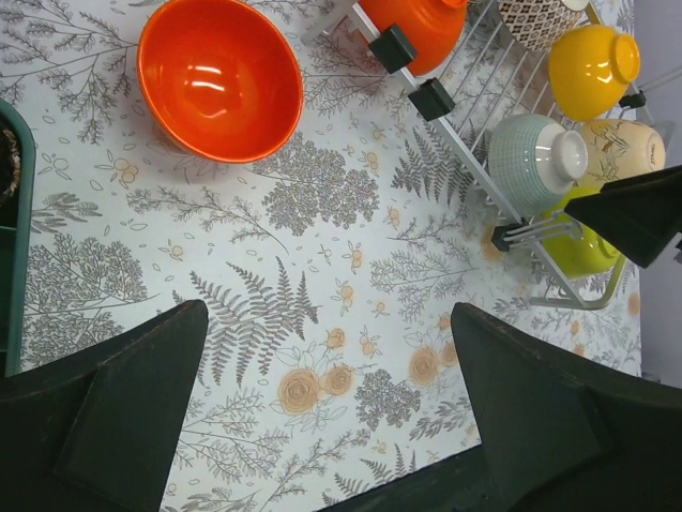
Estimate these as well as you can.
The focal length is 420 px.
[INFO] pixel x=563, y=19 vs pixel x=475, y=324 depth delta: 31cm
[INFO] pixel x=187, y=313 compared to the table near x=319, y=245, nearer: Pixel x=187, y=313
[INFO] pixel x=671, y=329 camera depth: 70cm
